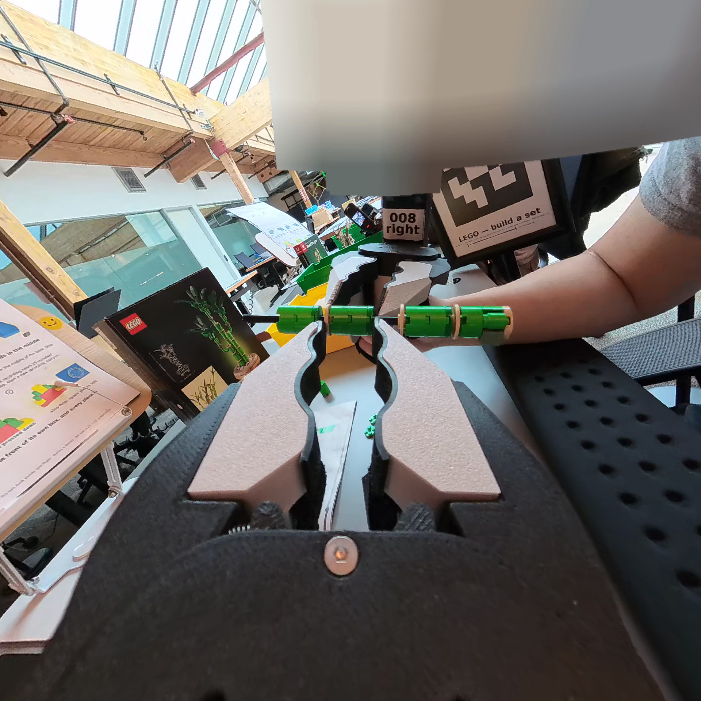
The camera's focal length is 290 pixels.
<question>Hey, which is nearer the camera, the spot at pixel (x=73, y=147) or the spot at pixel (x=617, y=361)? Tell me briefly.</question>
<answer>Going with the spot at pixel (x=617, y=361).</answer>
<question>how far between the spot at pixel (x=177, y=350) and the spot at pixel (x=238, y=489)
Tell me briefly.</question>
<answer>Around 48.4 centimeters.</answer>
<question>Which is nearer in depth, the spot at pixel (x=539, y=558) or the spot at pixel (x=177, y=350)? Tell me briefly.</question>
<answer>Going with the spot at pixel (x=539, y=558).</answer>
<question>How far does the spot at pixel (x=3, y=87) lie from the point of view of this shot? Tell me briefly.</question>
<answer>270.3 centimeters.</answer>
